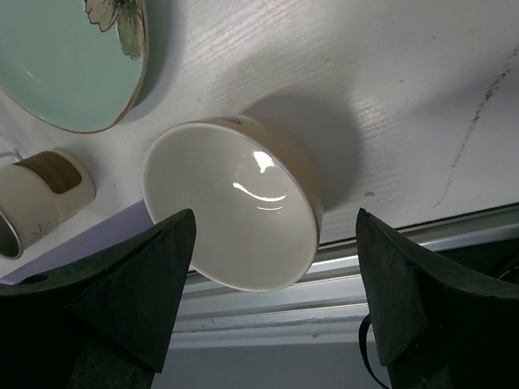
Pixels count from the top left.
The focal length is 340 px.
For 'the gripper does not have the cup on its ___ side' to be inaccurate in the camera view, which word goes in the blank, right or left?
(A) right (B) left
(B) left
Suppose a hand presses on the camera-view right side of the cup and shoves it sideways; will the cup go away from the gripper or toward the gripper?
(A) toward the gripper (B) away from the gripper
(B) away from the gripper
